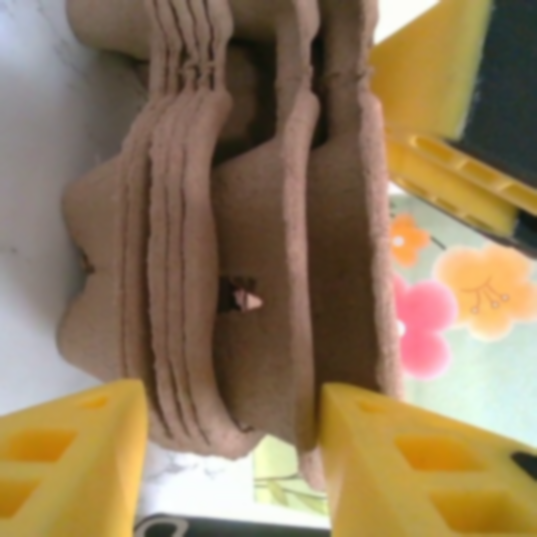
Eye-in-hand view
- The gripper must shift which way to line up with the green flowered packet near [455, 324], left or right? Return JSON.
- {"answer": "right"}
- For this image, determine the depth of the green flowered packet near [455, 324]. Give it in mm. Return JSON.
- {"answer_mm": 247}
